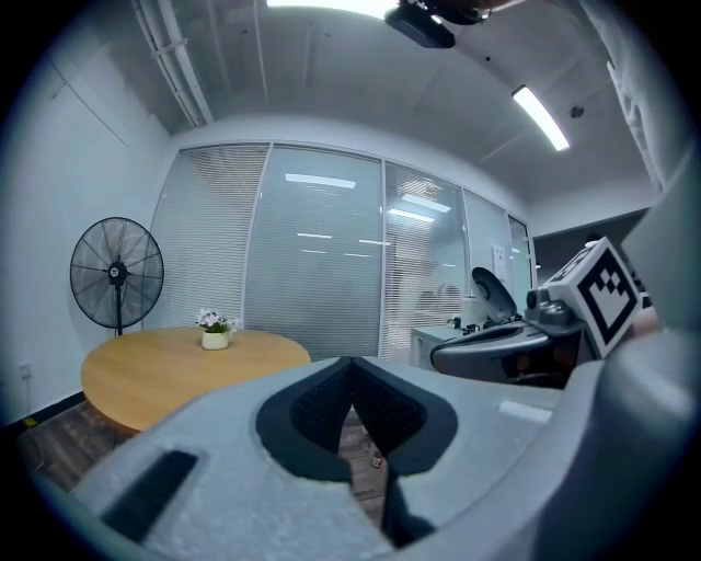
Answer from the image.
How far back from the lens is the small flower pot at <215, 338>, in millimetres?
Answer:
602 millimetres
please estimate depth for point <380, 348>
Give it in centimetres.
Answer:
132 centimetres
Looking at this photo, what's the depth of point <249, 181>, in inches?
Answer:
46 inches
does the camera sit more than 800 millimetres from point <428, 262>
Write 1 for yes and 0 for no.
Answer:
1
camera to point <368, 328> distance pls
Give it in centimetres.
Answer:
131 centimetres
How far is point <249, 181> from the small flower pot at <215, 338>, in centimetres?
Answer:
125 centimetres
